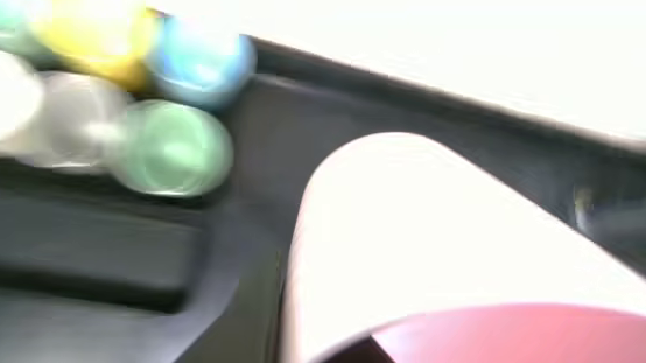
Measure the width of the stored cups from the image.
8.0 cm
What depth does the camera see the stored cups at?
32.1 cm
